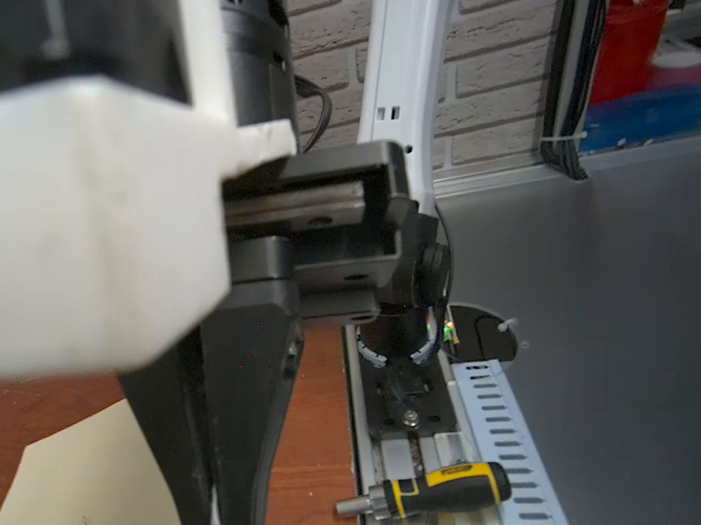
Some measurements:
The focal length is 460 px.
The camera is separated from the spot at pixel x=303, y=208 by 112 mm.
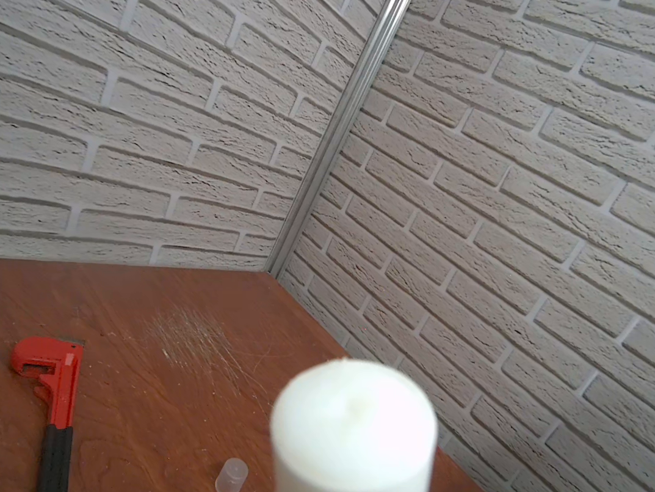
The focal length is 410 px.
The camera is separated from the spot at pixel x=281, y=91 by 767 mm.
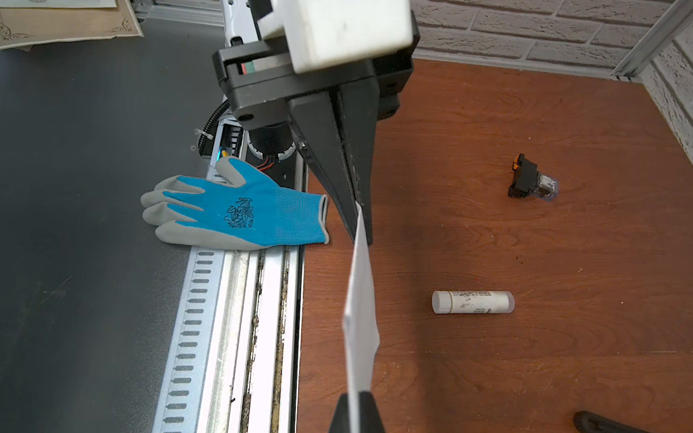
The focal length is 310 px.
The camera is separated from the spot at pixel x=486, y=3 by 624 mm.
